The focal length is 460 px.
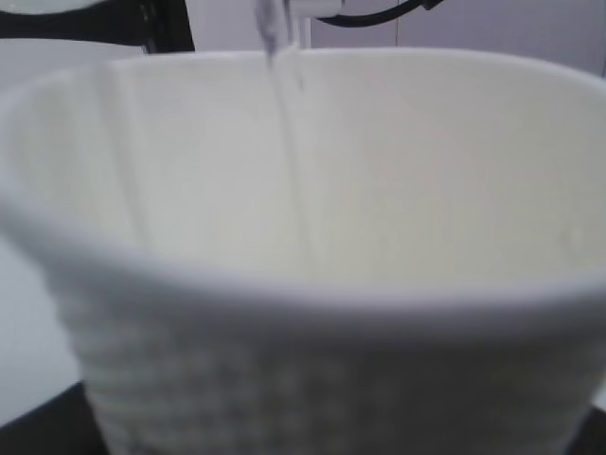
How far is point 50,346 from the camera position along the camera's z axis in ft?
1.177

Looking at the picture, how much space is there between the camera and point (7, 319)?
38.8 cm

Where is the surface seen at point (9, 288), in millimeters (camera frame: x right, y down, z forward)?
(-265, 69, 426)

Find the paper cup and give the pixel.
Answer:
(312,238)

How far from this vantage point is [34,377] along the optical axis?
332 millimetres

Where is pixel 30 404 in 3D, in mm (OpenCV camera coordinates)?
(-181, 127, 312)

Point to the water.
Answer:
[289,142]

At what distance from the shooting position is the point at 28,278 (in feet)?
1.437

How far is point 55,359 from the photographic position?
34.7 cm

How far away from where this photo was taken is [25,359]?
34.8 cm

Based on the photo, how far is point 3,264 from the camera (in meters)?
0.460

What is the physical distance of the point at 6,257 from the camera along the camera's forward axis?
1.550 ft
